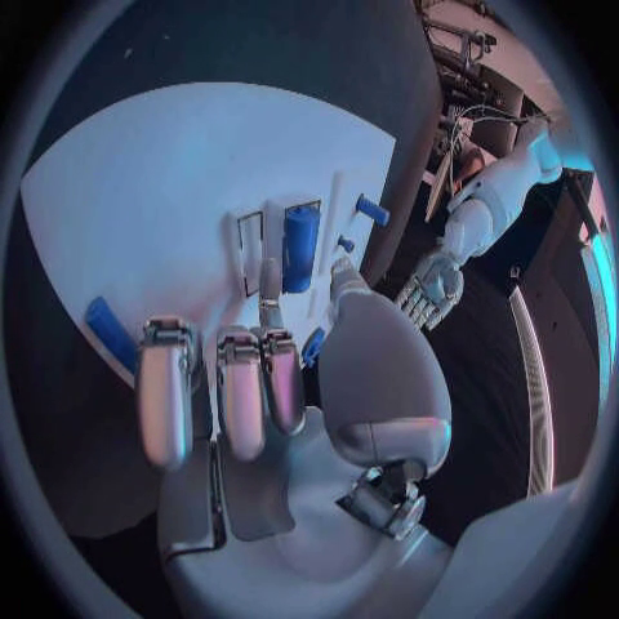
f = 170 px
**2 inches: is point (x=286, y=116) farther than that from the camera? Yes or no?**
Yes

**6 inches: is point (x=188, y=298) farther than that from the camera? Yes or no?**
No

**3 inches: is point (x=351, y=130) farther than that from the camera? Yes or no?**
Yes

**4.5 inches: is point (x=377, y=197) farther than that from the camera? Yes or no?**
Yes

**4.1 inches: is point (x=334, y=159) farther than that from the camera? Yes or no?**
Yes

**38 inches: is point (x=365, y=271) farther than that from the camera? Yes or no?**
No

